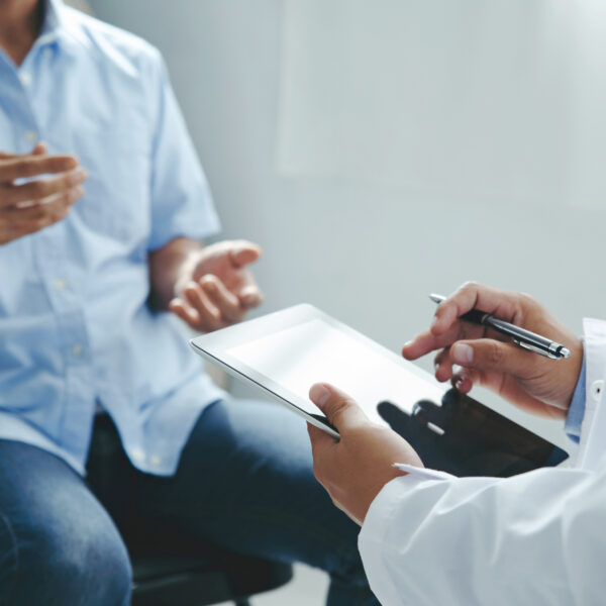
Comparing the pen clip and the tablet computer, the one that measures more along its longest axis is the tablet computer.
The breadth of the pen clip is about 5 millimeters.
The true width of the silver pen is 13 millimeters.
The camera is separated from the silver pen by 873 millimeters.
